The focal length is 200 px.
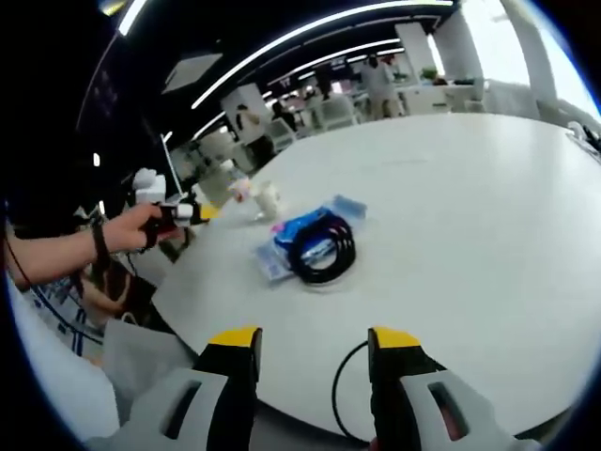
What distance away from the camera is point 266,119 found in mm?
2767

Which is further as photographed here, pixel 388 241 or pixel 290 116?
pixel 290 116

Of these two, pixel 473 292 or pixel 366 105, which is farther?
pixel 366 105

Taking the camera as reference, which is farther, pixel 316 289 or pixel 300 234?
pixel 300 234

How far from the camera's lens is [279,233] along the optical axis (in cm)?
36.5

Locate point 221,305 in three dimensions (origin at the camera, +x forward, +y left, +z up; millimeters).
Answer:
(332, 168, -134)

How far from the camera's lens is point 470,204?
27.0cm

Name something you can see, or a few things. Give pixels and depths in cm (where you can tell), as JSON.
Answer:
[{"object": "black cord", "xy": [333, 395]}, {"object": "blue packet", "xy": [299, 235], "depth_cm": 34.0}, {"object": "cable coil", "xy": [323, 252]}]

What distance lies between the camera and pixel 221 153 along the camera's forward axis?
14.067ft

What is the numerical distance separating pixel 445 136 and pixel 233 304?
0.775 m

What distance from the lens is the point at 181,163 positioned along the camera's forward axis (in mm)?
4353

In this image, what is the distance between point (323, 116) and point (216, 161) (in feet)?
11.113

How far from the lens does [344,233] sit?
314 mm

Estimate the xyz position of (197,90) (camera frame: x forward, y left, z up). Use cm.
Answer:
(323.6, 268.4, 344.1)

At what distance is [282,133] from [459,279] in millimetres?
3030

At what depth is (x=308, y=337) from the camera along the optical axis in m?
0.229

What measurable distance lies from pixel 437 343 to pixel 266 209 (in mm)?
434

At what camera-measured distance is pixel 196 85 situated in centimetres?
300.0
